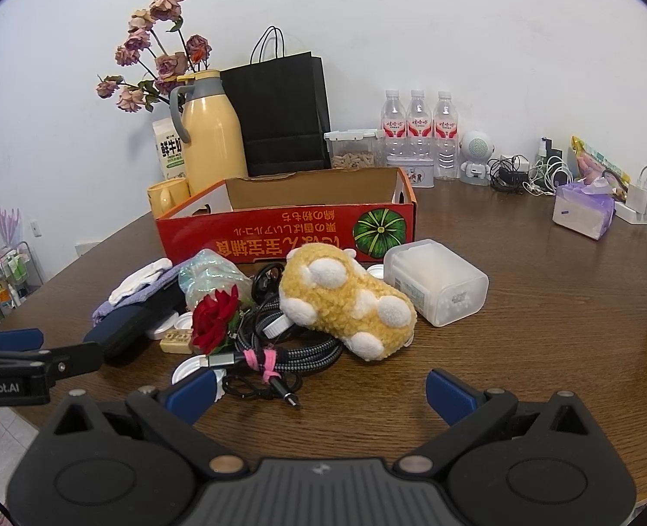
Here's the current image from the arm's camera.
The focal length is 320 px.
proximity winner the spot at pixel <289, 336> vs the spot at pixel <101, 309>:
the spot at pixel <289, 336>
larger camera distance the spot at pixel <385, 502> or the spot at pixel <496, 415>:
the spot at pixel <496, 415>
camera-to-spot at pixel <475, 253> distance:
37.5 centimeters
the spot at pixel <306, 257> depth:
21.5 centimeters
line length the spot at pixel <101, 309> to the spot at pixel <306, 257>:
26.1 centimeters
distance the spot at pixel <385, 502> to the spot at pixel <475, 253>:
38.3 centimeters
